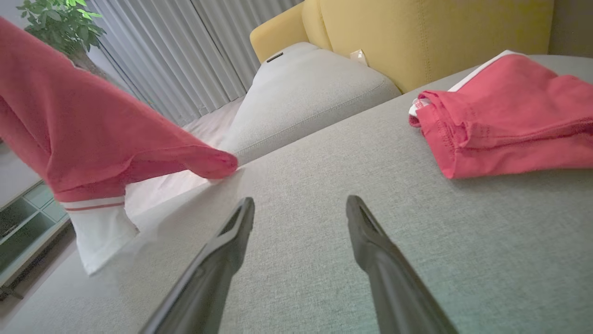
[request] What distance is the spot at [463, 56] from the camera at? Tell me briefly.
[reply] Close to 46.6 centimetres.
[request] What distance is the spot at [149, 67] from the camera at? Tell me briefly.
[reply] Close to 327.2 centimetres.
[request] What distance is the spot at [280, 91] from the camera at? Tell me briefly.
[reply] Close to 81.7 centimetres.
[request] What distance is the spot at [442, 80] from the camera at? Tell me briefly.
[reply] Close to 39.2 centimetres.
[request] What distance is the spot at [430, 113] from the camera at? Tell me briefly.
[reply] Close to 21.0 centimetres.
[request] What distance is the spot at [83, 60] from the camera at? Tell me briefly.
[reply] Close to 261.1 centimetres.
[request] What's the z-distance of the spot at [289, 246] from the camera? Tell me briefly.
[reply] 21.4 centimetres from the camera.
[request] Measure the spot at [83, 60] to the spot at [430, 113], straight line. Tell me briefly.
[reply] About 387.7 centimetres, straight-line.
